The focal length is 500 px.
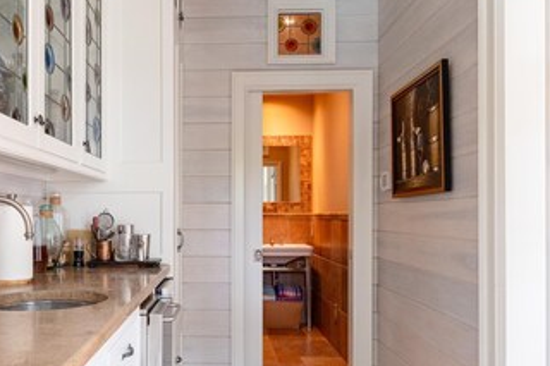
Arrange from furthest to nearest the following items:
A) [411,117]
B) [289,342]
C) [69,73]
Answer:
1. [289,342]
2. [411,117]
3. [69,73]

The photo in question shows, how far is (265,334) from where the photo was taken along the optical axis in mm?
4843

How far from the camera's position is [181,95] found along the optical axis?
313 cm

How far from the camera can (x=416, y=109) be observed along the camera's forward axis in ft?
8.70

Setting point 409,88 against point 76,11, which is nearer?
point 76,11

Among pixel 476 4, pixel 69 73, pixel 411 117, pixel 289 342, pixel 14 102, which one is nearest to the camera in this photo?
pixel 14 102

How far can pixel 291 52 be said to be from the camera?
334cm

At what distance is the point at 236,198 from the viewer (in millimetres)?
3235

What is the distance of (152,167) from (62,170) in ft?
1.78

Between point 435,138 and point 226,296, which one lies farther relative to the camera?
point 226,296

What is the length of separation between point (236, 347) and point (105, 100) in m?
1.78

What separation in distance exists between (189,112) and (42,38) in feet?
5.91

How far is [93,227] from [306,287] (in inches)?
128

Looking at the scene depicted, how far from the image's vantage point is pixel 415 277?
2.68 metres

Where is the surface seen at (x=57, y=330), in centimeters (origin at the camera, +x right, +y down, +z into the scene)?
(-44, 30, 94)

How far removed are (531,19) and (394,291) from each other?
1.58 meters

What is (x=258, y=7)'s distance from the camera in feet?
10.9

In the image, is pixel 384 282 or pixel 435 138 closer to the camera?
pixel 435 138

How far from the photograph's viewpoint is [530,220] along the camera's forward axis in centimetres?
188

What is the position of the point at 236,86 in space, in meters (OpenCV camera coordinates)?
(-0.27, -0.62, 3.28)

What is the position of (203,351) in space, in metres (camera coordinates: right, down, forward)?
(-0.47, 1.10, 3.15)

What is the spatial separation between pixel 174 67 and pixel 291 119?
321 centimetres

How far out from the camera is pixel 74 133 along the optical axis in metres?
1.77
